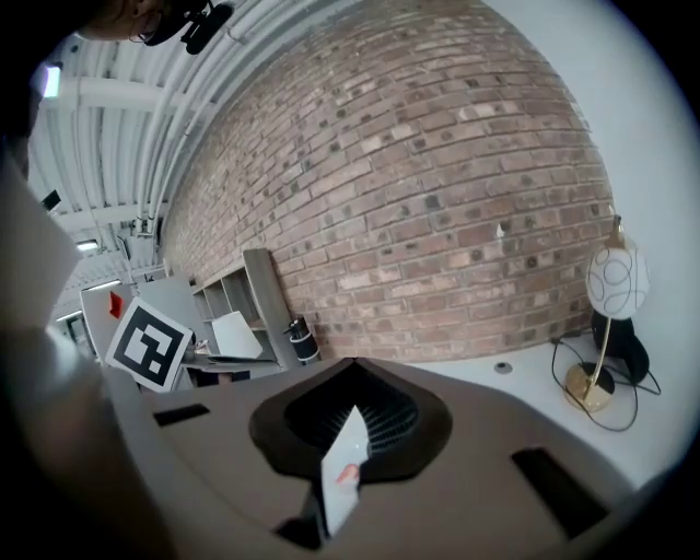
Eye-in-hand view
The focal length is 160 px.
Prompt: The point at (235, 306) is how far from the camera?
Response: 70.5 cm.

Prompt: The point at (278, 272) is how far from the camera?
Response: 70.4 cm.

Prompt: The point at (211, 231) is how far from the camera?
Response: 88.5 cm.

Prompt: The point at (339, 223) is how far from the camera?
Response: 54.1 cm.

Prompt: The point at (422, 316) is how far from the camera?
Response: 50.2 cm.

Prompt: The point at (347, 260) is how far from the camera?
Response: 56.1 cm.

